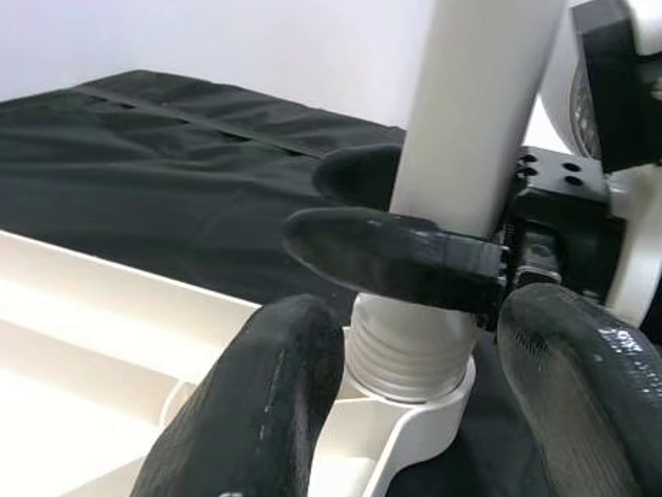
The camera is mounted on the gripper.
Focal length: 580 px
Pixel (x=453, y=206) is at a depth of 17.8 cm.
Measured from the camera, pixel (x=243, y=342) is 7.8 cm away.
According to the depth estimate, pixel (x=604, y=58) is 13.8 cm from the camera.
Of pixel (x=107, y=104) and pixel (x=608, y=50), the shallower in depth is pixel (x=608, y=50).
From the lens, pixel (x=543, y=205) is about 16.6 cm away.
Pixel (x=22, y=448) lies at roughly 23.9 cm from the camera.
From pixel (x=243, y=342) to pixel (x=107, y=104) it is 66.6 cm.
